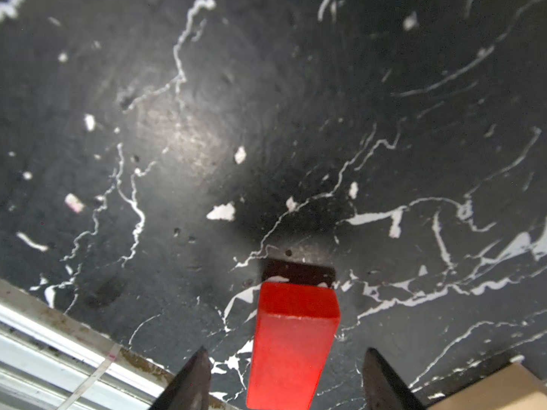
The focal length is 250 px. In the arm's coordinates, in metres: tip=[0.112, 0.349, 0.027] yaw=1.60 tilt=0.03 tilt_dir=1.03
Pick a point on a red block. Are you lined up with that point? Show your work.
Red block: pixel (292, 344)
Where the gripper would land: (289, 355)
Error right in the picture ≈ 0.001 m
Error up in the picture ≈ 0.006 m
Picture right, in the arm's axes = (cos(yaw), sin(yaw)) = (cos(1.60), sin(1.60)) = (-0.029, 1.000)
Picture up, in the arm's axes = (-sin(yaw), cos(yaw)) = (-1.000, -0.029)
Move = error right × picture right + error up × picture up = 0.001 × (-0.029, 1.000) + 0.006 × (-1.000, -0.029) = (-0.006, 0.001) m
Goal = tip + move = (0.112, 0.349) + (-0.006, 0.001) = (0.106, 0.350) m
Length of the move = √((-0.006)² + 0.001²) = 0.006 m
Lined up (within 0.02 m)? 0.006 < 0.02, so yes
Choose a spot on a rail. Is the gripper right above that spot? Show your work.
Rail: pixel (14, 332)
Where the gripper would land: (289, 355)
Error right in the picture ≈ -0.126 m
Error up in the picture ≈ -0.009 m (as if seen from straight overhead; perspective puts the point's pixel above the landing spot)
Picture right, in the arm's axes = (cos(yaw), sin(yaw)) = (cos(1.60), sin(1.60)) = (-0.029, 1.000)
Picture up, in the arm's axes = (-sin(yaw), cos(yaw)) = (-1.000, -0.029)
Move = error right × picture right + error up × picture up = -0.126 × (-0.029, 1.000) + (-0.009) × (-1.000, -0.029) = (0.013, -0.126) m
Goal = tip + move = (0.112, 0.349) + (0.013, -0.126) = (0.125, 0.223) m
Length of the move = √(0.013² + (-0.126)²) = 0.127 m
Lined up (within 0.02 m)? 0.127 ≥ 0.02, so no
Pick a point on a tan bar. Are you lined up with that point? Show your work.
Tan bar: pixel (497, 396)
Where the gripper would land: (289, 355)
Error right in the picture ≈ 0.100 m
Error up in the picture ≈ -0.039 m
Picture right, in the arm's axes = (cos(yaw), sin(yaw)) = (cos(1.60), sin(1.60)) = (-0.029, 1.000)
Picture up, in the arm's axes = (-sin(yaw), cos(yaw)) = (-1.000, -0.029)
Move = error right × picture right + error up × picture up = 0.100 × (-0.029, 1.000) + (-0.039) × (-1.000, -0.029) = (0.036, 0.101) m
Goal = tip + move = (0.112, 0.349) + (0.036, 0.101) = (0.148, 0.450) m
Length of the move = √(0.036² + 0.101²) = 0.107 m
Lined up (within 0.02 m)? 0.107 ≥ 0.02, so no
